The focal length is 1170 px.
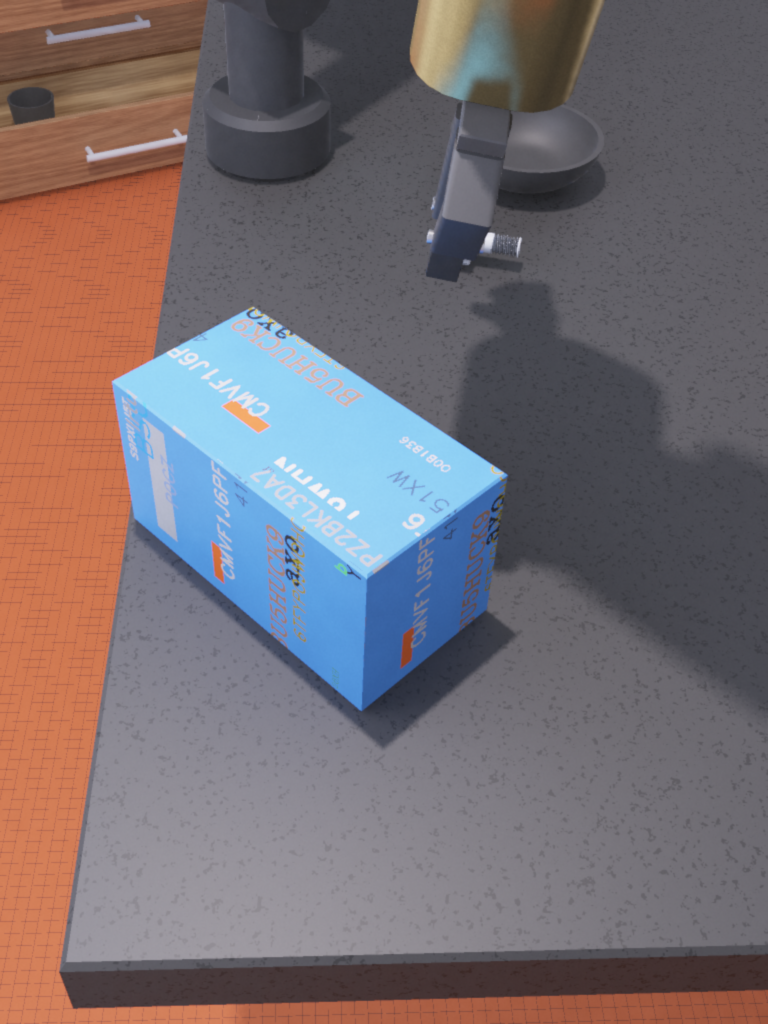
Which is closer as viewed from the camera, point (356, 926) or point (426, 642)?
point (356, 926)

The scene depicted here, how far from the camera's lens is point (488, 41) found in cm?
33.8

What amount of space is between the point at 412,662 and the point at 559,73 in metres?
0.195

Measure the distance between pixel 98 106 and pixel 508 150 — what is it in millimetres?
1565

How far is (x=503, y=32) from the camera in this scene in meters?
0.335

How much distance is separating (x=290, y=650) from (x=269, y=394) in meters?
0.090

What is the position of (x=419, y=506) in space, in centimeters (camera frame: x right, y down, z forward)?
(1.1, -0.2, 36.8)

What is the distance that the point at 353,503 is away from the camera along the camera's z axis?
36.8 cm

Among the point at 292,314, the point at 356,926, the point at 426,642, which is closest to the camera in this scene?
the point at 356,926

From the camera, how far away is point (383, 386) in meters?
0.517

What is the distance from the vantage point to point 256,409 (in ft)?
1.304

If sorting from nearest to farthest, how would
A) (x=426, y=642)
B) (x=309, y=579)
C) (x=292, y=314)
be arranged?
(x=309, y=579) → (x=426, y=642) → (x=292, y=314)

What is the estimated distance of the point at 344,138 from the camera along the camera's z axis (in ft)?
2.199

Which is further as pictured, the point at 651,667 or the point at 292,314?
the point at 292,314

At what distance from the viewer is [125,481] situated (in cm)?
144.4

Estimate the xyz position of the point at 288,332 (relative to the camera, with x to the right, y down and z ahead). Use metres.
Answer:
(-0.035, -0.065, 0.428)

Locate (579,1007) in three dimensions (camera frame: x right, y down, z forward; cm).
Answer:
(16.9, 42.8, 101.4)

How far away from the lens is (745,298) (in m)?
0.574

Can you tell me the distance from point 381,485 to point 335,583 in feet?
0.116

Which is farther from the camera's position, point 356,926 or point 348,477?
point 348,477

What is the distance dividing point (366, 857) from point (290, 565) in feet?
0.308

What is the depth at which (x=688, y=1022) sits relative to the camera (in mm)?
1009

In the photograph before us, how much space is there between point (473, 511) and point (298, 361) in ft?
0.292
